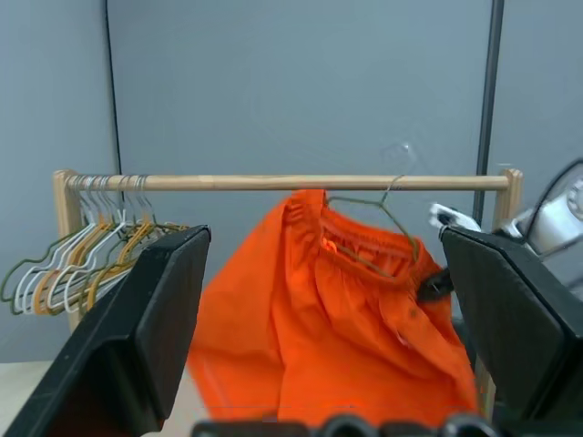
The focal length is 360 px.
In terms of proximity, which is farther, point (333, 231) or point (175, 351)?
point (333, 231)

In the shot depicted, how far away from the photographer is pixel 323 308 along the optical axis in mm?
459

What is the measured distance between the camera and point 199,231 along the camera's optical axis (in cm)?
9.9

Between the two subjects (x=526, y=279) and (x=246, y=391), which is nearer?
(x=526, y=279)

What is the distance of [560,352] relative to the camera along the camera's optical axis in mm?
61

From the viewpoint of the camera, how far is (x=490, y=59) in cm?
97.9

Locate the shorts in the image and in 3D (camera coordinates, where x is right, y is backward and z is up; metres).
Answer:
[336,320], at (0.059, -0.444, -0.127)

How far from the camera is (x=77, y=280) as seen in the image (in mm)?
505

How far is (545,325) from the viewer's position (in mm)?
63

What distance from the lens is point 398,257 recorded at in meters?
0.44

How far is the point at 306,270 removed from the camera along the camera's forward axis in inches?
18.27

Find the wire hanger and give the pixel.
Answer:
[379, 210]

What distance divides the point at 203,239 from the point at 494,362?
80mm

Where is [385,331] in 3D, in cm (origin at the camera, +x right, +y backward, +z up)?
(12.1, -44.4, -14.2)

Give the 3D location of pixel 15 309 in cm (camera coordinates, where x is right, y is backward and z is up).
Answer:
(-37.0, -47.8, -12.3)

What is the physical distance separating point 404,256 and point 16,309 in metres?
0.52

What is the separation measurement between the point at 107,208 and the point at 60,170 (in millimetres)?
93

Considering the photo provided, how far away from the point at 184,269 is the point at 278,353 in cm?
41.2
